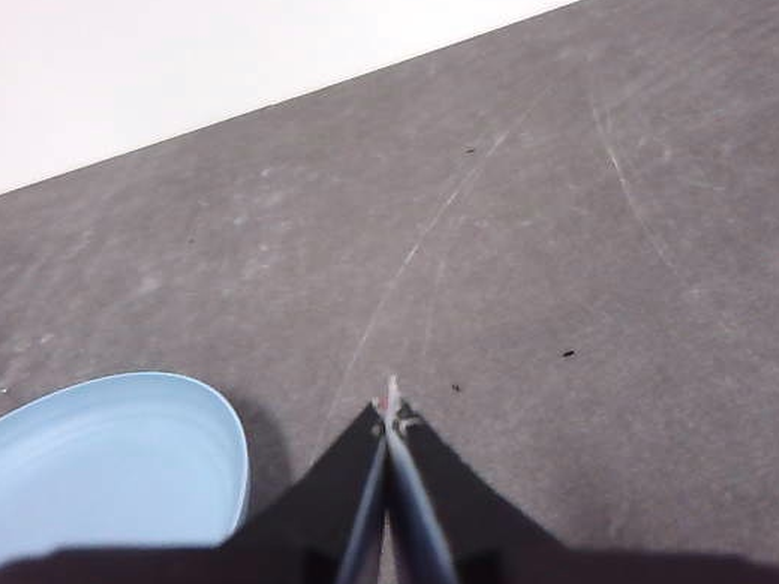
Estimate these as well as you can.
the plate @ (x=65, y=485) vertical offset from gripper line, tool frame: down 13.2 cm
L/R of the plate @ (x=65, y=485) w.r.t. gripper: left
end effector approach offset of the plate @ (x=65, y=485): 15.1 cm
